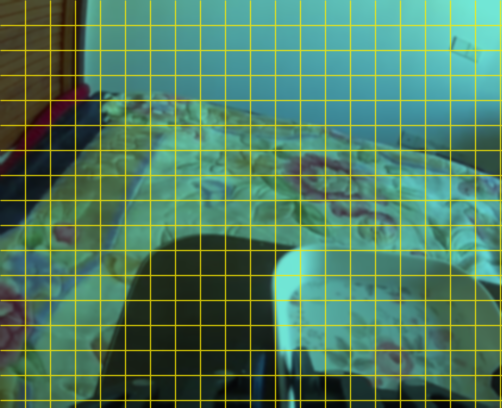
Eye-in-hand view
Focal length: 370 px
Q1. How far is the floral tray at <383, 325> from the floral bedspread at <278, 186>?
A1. My estimate is 65.3 centimeters.

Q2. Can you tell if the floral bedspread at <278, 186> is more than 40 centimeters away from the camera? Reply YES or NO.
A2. YES

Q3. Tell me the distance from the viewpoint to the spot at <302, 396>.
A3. About 9.3 centimeters.

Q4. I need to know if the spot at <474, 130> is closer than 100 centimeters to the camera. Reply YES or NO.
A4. NO

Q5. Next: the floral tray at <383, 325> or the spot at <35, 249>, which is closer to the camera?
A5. The floral tray at <383, 325>, by the look of it.

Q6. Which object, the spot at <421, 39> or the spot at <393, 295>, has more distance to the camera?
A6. The spot at <421, 39>, it's more distant.

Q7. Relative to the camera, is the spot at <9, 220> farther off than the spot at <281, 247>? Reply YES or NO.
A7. YES

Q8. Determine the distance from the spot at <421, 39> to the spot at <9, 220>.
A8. I'd say 184.5 centimeters.

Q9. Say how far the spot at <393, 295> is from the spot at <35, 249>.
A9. Estimated: 49.2 centimeters.

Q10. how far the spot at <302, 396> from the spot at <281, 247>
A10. They're about 14.9 centimeters apart.

